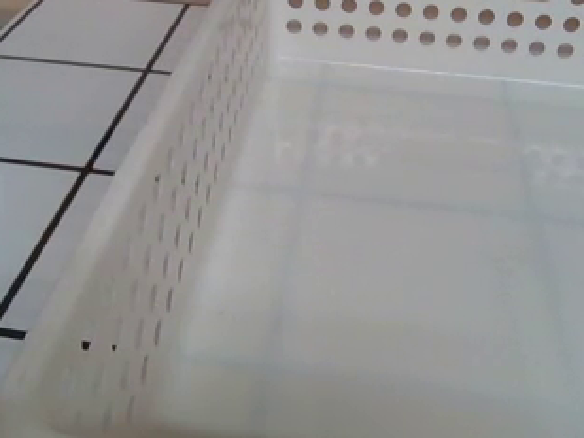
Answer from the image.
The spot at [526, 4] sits 15.4 in from the camera.
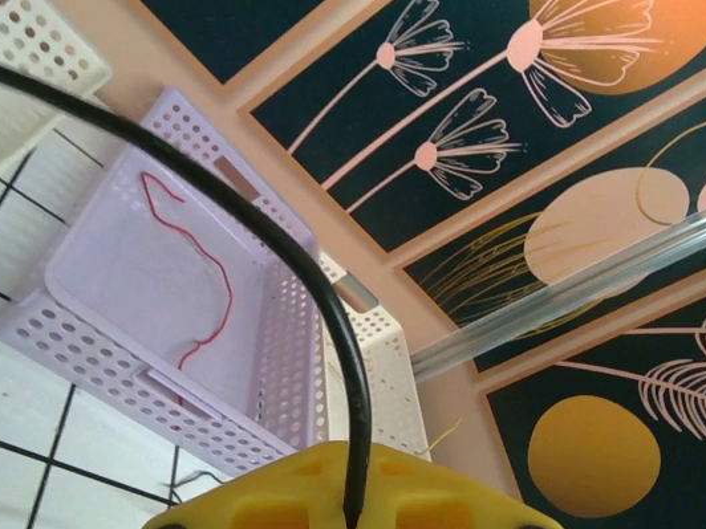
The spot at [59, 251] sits 12.6 in from the camera.
